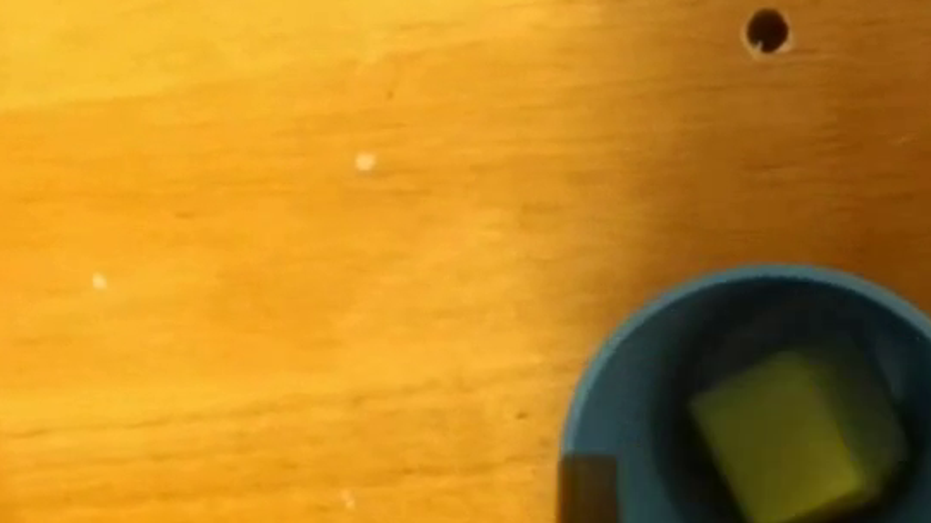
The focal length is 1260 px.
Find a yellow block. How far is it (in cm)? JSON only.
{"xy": [787, 448], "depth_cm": 28.0}
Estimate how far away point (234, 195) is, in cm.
32.4
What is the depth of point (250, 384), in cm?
33.5
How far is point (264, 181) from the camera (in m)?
0.321
